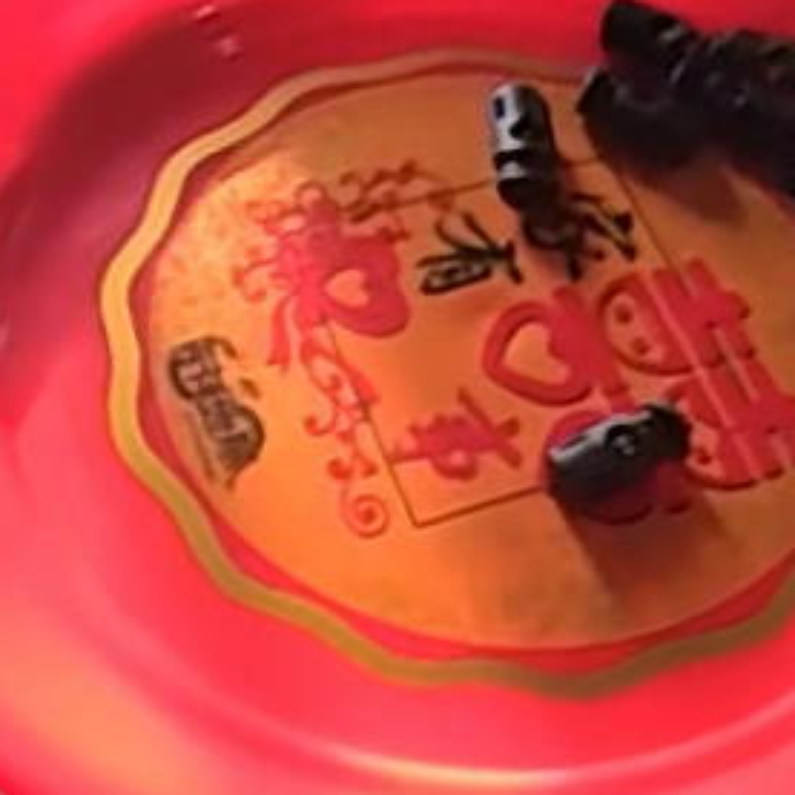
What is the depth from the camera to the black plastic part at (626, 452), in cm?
31.7
